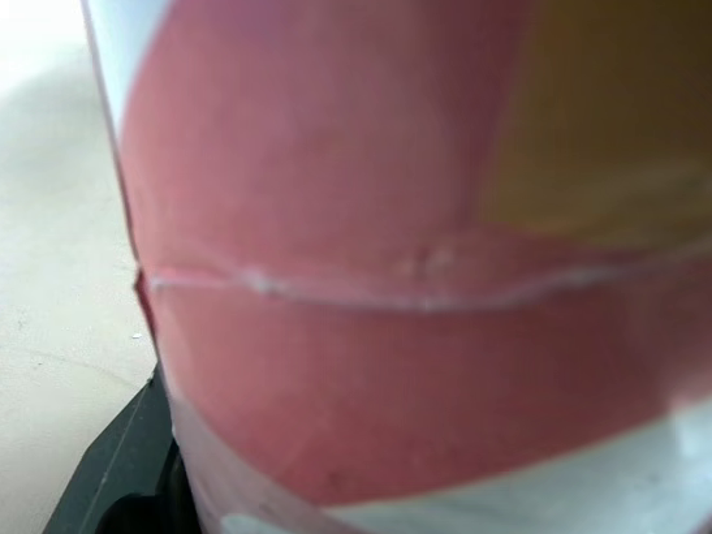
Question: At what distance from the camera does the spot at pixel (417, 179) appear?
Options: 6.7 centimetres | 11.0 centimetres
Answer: 6.7 centimetres

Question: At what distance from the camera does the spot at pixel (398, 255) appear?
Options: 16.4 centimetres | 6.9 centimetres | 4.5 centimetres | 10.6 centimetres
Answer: 6.9 centimetres

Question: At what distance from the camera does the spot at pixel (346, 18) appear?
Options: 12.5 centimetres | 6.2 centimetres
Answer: 6.2 centimetres

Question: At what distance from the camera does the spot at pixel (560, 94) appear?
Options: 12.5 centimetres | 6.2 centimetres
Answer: 6.2 centimetres

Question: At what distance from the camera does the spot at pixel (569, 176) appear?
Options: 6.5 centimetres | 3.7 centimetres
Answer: 6.5 centimetres

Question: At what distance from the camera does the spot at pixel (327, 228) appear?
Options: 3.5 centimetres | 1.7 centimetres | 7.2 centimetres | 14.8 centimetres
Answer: 7.2 centimetres

